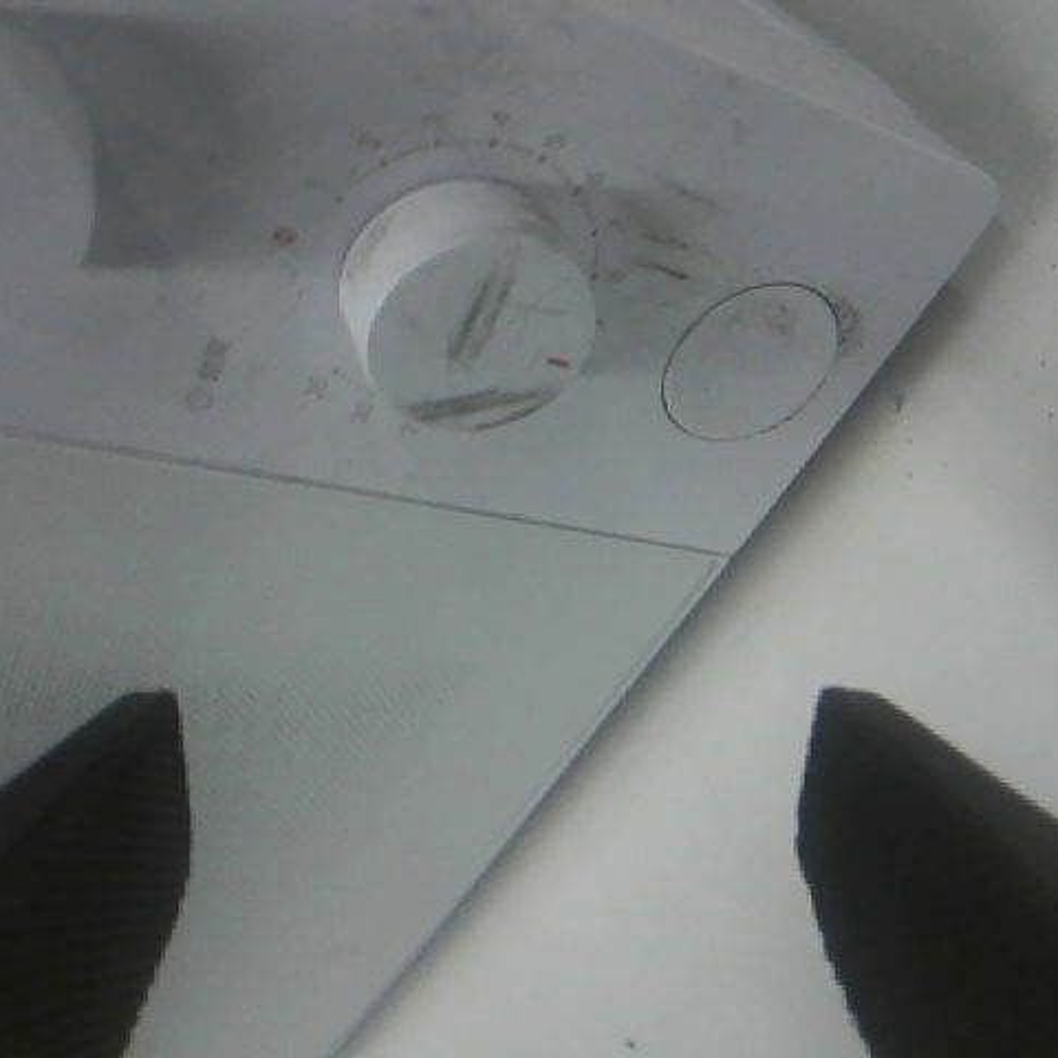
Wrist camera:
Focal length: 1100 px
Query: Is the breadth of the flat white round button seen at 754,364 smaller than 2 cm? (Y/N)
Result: N
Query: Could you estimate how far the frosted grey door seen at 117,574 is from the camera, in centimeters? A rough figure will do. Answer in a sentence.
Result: The camera sees the frosted grey door seen at 117,574 at a depth of 20 cm.
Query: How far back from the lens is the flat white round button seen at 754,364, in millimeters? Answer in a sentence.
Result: Relative to the camera, the flat white round button seen at 754,364 sits at a depth of 204 mm.
